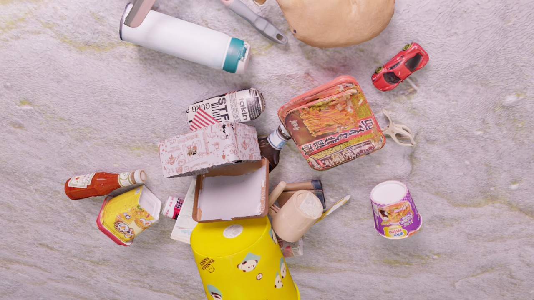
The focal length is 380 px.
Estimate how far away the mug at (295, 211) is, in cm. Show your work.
Opposite edges: (313, 193), (275, 234)
Real size across the view ≈ 13.0 cm
Apparent size = sqrt((313 - 275)^2 + (234 - 193)^2) = 56 px
Distance from the camera = focal length * real size / apparent size = 380 * 13.0 / 56 = 88.2 cm
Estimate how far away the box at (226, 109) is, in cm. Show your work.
Opposite edges: (187, 117), (264, 102)
Real size across the view ≈ 16.1 cm
Apparent size = sqrt((264 - 187)^2 + (117 - 102)^2) = 78 px
Distance from the camera = focal length * real size / apparent size = 380 * 16.1 / 78 = 78.4 cm
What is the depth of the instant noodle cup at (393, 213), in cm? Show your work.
Opposite edges: (395, 180), (395, 239)
Real size across the view ≈ 13.5 cm
Apparent size = 239 - 180 = 59 px
Distance from the camera = focal length * real size / apparent size = 380 * 13.5 / 59 = 86.9 cm
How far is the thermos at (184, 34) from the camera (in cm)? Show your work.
Opposite edges: (120, 20), (248, 62)
Real size across the view ≈ 23.9 cm
Apparent size = sqrt((248 - 120)^2 + (62 - 20)^2) = 135 px
Distance from the camera = focal length * real size / apparent size = 380 * 23.9 / 135 = 67.3 cm
